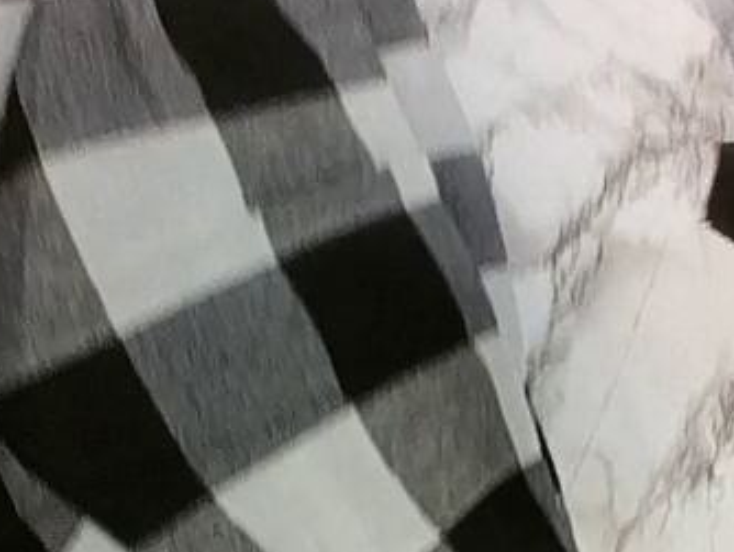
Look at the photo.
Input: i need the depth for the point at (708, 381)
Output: Approximately 302 mm.
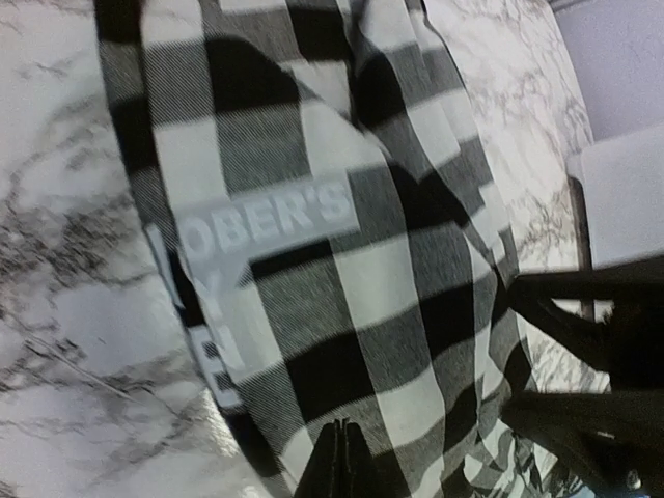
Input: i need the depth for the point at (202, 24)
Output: Approximately 117 mm.
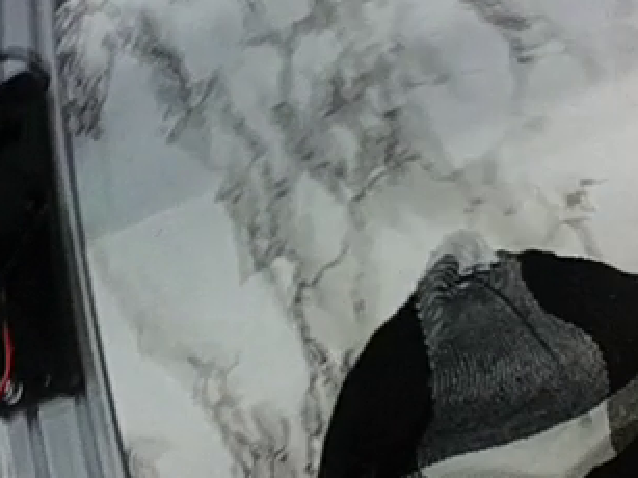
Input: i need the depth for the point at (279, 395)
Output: Approximately 289 mm.
